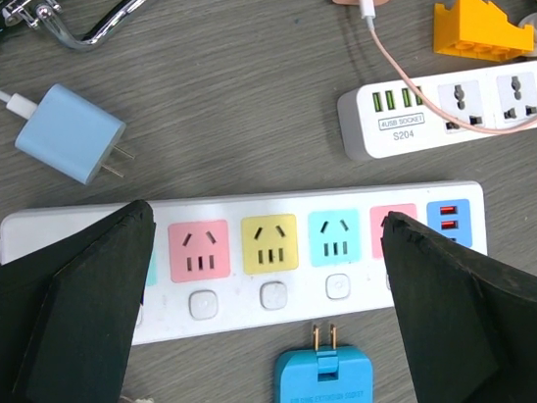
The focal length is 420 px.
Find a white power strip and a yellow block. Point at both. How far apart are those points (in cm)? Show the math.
White power strip: at (492, 96), depth ≈ 29.8 cm
Yellow block: at (474, 32), depth ≈ 29.5 cm
Gap across the image ≈ 4.6 cm
Depth gap = 29.8 - 29.5 = 0.3 cm
Distance = √(gap across the image² + depth gap²) = √(4.6² + 0.3²) = 4.6 cm
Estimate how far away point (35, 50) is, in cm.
25.2
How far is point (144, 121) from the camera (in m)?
0.27
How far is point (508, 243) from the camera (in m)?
0.33
